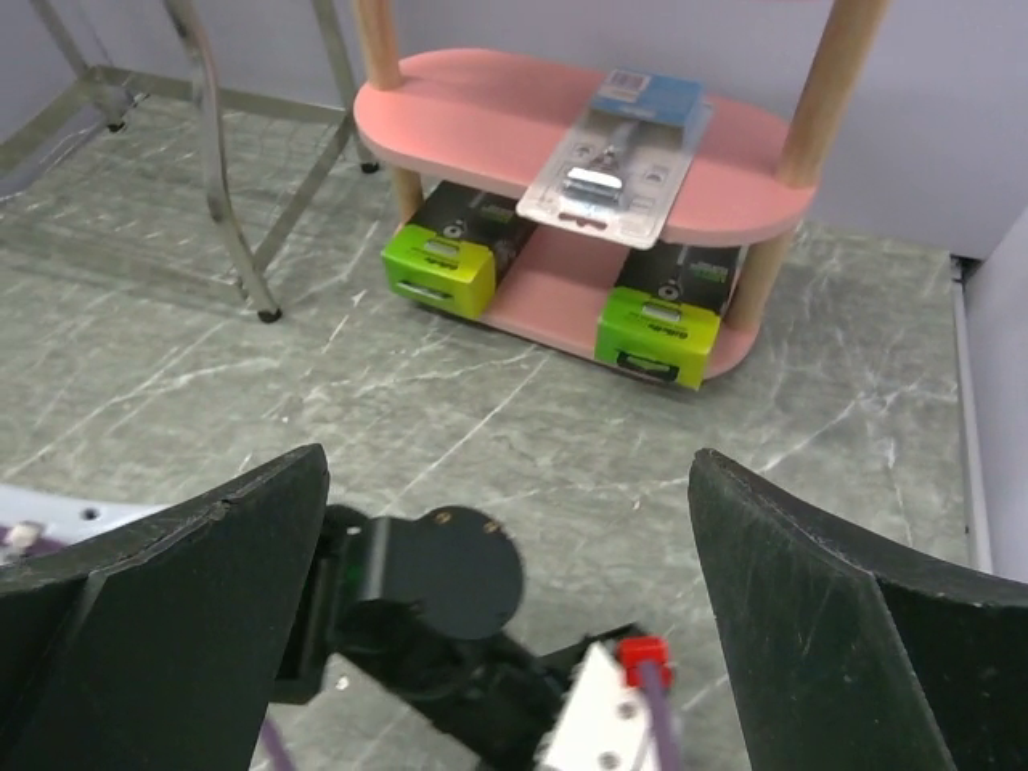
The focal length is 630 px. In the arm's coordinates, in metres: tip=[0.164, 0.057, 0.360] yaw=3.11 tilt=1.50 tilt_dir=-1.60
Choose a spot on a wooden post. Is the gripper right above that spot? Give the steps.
Wooden post: pixel (829, 105)
Where the gripper would land: (534, 662)
Gap right in the image ≈ 0.200 m
Gap up in the image ≈ 0.322 m
Image right, in the arm's axes = (cos(yaw), sin(yaw)) = (cos(3.11), sin(3.11)) = (-1.000, 0.032)
Image up, in the arm's axes = (-sin(yaw), cos(yaw)) = (-0.032, -1.000)
Move = gap right × image right + gap up × image up = 0.200 × (-1.000, 0.032) + 0.322 × (-0.032, -1.000) = (-0.210, -0.316) m
New position = tip + move = (0.164, 0.057) + (-0.210, -0.316) = (-0.046, -0.259) m
Distance to move = √((-0.210)² + (-0.316)²) = 0.379 m
Lined up (within 0.02 m)? 0.379 ≥ 0.02, so no
